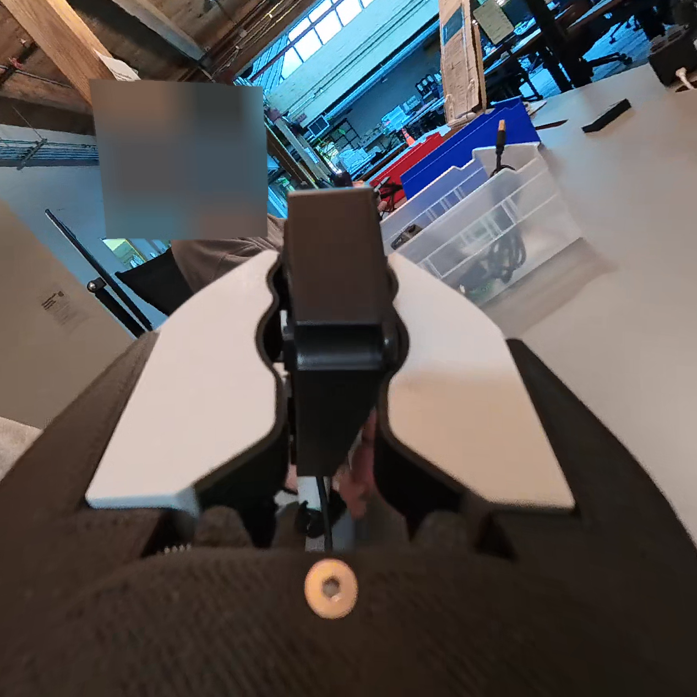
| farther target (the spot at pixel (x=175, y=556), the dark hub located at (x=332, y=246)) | The dark hub located at (x=332, y=246). |
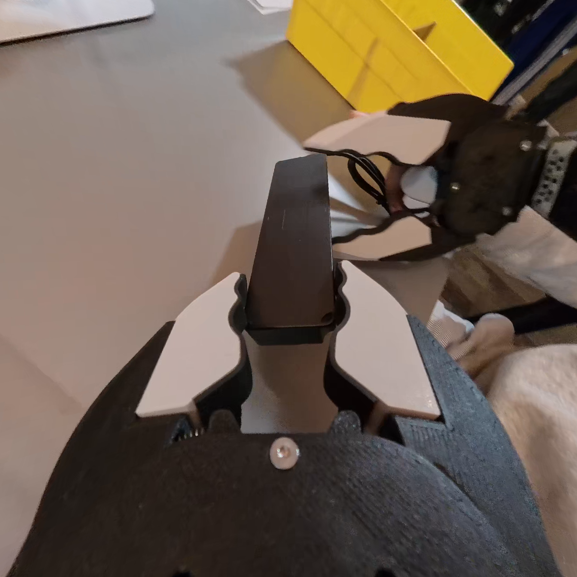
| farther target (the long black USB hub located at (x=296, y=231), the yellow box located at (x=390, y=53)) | The yellow box. |
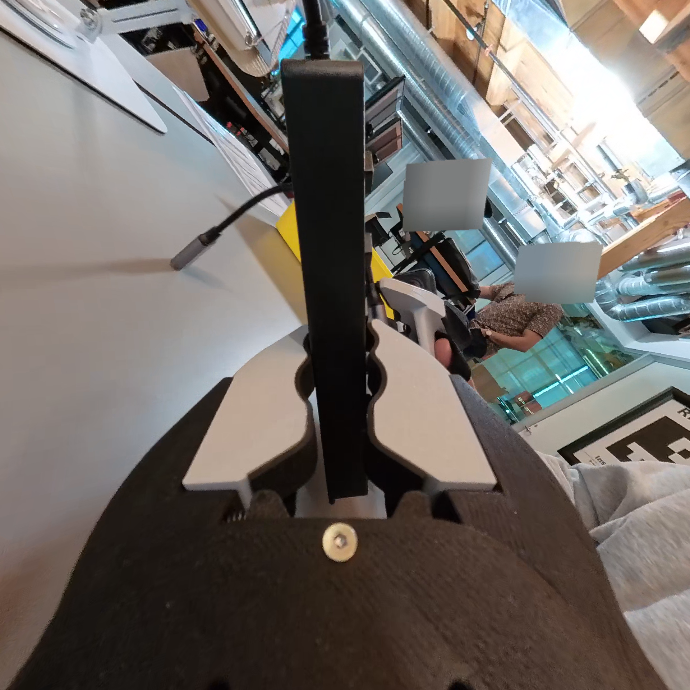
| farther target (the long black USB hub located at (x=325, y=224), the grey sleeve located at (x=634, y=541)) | The grey sleeve. |
